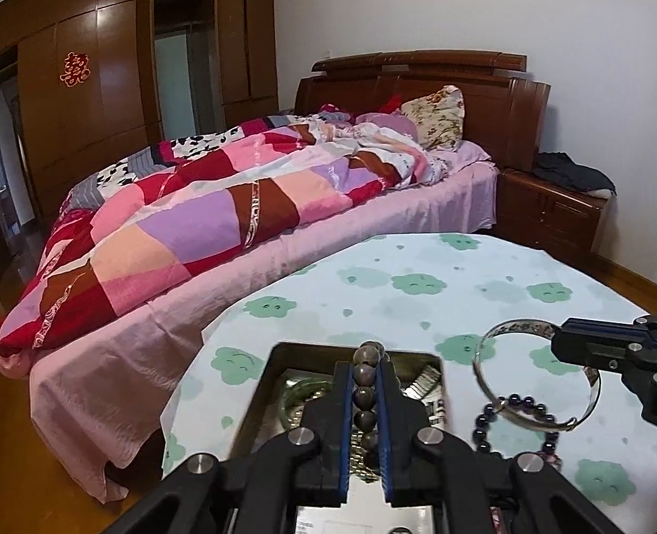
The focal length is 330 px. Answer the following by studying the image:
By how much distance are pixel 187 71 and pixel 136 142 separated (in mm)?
1314

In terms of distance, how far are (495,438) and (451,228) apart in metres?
1.11

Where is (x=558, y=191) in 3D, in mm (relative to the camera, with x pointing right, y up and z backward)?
(991, 349, -1151)

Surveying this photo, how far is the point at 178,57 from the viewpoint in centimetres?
294.2

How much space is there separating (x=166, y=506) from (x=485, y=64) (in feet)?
6.30

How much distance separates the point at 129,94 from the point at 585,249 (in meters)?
3.47

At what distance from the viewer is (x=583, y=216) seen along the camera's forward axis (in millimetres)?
1065

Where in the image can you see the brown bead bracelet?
[364, 402]

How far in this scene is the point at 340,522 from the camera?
17.7 centimetres

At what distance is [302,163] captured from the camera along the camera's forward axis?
1117 mm

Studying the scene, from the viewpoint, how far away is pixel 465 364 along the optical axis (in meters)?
0.30

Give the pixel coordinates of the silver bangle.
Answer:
(536, 376)

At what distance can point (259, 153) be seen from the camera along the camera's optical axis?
1144mm

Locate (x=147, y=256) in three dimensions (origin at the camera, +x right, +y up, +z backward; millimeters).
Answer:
(-427, 29, -687)

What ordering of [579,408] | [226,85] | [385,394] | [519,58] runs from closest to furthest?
[385,394]
[579,408]
[519,58]
[226,85]

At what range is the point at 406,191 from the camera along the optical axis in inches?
46.23

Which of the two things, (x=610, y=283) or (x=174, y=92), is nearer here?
(x=610, y=283)

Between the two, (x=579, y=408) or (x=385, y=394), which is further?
(x=579, y=408)

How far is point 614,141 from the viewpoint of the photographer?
1.06 m
